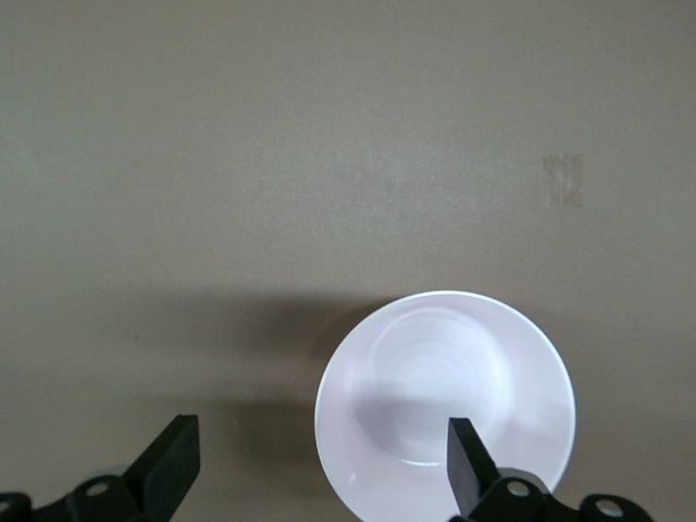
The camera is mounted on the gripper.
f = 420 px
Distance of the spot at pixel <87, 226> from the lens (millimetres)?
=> Roughly 231 millimetres from the viewpoint.
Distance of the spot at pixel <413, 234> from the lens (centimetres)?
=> 23.2 centimetres or so.
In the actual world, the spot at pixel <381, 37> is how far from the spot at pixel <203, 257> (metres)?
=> Around 0.154 metres.
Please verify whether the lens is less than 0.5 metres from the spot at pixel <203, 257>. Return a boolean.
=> True
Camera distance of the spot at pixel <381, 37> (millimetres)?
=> Roughly 228 millimetres.
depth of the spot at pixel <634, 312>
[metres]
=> It's 0.235 metres away.
